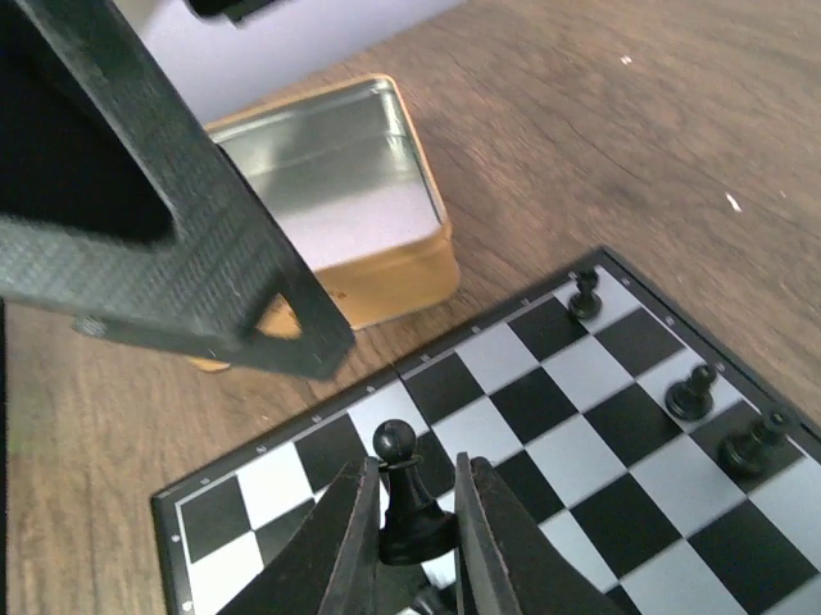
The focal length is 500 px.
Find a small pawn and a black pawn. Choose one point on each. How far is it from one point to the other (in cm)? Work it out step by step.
Small pawn: pixel (585, 304), depth ≈ 25.8 cm
Black pawn: pixel (417, 534), depth ≈ 8.5 cm
Gap in the image plane ≈ 9.9 cm
Depth gap = 25.8 - 8.5 = 17.3 cm
Total distance = √(gap in the image plane² + depth gap²) = √(9.9² + 17.3²) = 19.9 cm
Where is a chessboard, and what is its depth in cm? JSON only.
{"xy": [543, 391], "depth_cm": 24.4}
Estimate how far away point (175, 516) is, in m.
0.243
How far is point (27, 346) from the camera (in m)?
0.360
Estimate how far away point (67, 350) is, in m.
0.349
